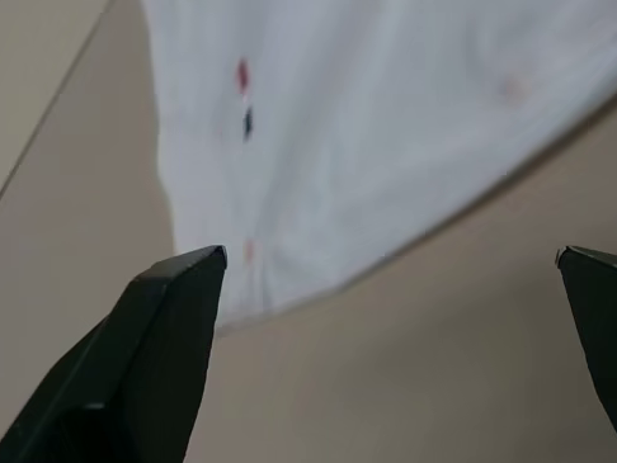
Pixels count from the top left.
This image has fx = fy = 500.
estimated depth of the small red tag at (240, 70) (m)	0.235
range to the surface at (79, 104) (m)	0.305
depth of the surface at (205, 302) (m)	0.093
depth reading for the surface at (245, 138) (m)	0.222
